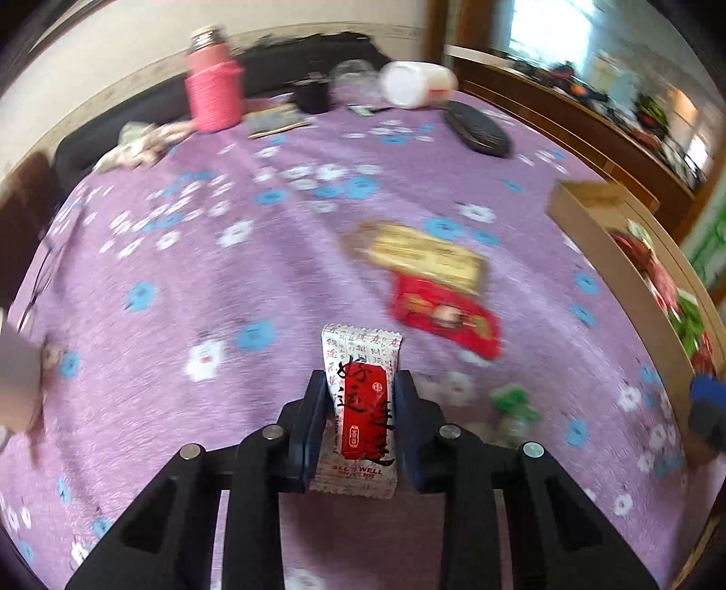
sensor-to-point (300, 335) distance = 14 centimeters
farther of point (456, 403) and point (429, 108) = point (429, 108)
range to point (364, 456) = 10 centimeters
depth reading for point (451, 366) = 14 centimeters
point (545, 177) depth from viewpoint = 26 centimeters
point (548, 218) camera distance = 22 centimeters
